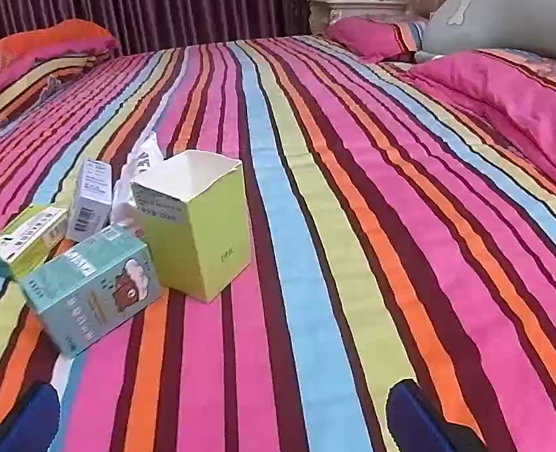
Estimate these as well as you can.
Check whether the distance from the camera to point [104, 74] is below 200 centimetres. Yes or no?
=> yes
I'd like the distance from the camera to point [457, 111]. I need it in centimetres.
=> about 61.6 centimetres
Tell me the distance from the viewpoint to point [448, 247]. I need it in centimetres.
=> about 31.0 centimetres
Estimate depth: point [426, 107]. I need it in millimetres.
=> about 626 millimetres
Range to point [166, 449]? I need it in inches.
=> about 7.0 inches
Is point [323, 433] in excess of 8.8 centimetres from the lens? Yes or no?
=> yes
